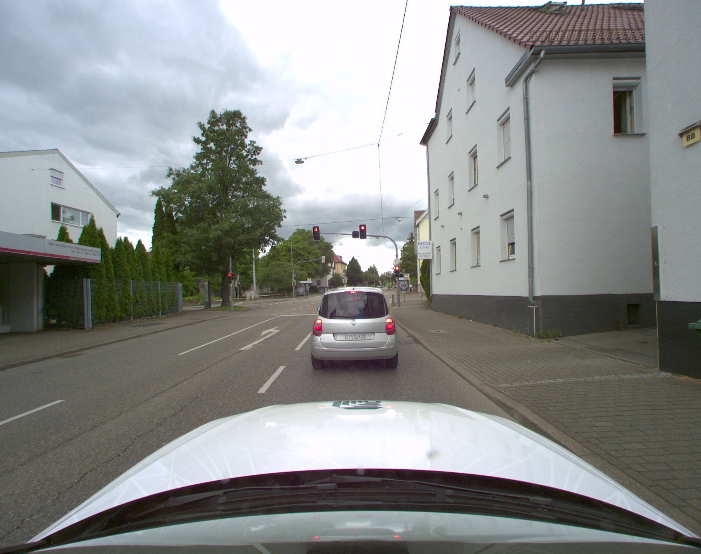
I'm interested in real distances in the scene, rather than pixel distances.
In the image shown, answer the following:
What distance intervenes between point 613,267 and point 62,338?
17.2m

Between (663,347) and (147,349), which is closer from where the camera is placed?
(663,347)

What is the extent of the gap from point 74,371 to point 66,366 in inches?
45.2

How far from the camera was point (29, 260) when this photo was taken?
1136cm

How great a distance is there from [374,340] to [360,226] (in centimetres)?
1739

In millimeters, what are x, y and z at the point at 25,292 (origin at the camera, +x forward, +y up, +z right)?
(12573, -651, -13584)

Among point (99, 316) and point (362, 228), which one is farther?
point (362, 228)

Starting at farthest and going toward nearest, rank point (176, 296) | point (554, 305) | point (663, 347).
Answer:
point (176, 296) > point (554, 305) > point (663, 347)

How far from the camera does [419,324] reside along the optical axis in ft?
37.0

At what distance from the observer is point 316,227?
22237 millimetres

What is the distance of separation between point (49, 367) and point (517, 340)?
11.1 meters

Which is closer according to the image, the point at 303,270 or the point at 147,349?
the point at 147,349

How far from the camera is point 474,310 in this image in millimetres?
11386

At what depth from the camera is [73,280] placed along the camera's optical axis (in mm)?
13091

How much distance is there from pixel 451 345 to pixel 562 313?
9.52 feet

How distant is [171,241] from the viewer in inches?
951

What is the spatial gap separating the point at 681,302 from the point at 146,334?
14895 millimetres

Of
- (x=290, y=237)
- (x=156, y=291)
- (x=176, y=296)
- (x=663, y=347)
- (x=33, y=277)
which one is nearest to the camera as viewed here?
(x=663, y=347)

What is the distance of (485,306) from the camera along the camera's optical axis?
10.4 meters

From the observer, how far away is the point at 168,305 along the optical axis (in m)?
18.7

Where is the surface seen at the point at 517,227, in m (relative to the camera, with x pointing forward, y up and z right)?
(8.42, 1.37, 4.70)

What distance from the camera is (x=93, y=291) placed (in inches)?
513

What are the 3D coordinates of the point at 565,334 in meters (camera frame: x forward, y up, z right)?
(7.40, -1.42, 5.40)
